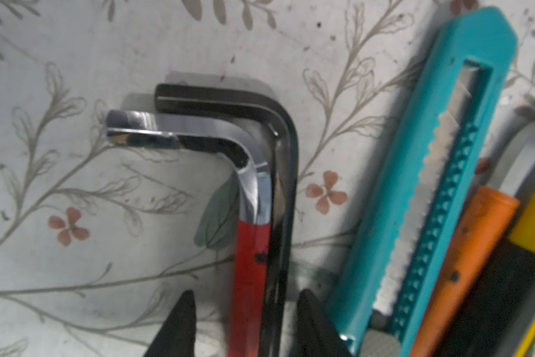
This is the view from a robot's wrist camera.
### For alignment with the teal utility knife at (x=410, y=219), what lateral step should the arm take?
Looks like 59 mm to the right.

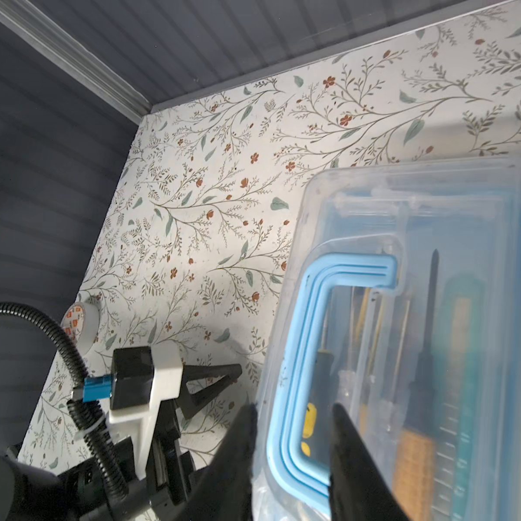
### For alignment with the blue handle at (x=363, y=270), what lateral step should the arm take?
Looks like 42 mm to the right.

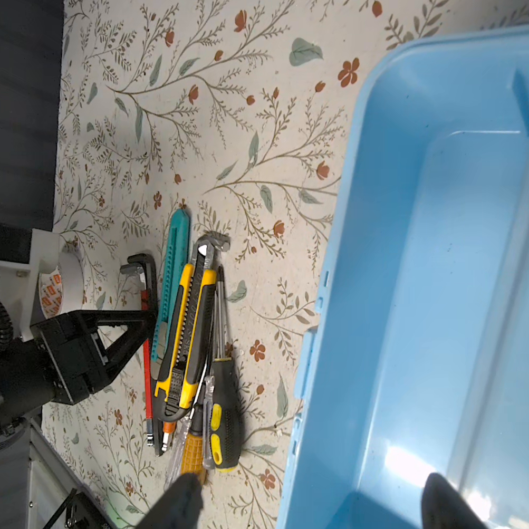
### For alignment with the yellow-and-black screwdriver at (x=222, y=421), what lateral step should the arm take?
Looks like 69 mm to the left.

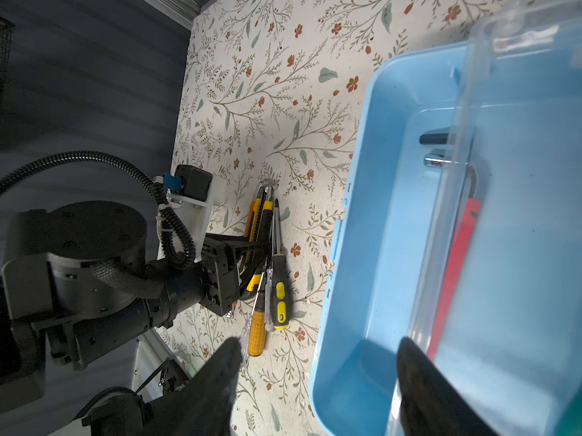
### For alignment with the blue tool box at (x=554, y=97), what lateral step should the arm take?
Looks like 167 mm to the right.

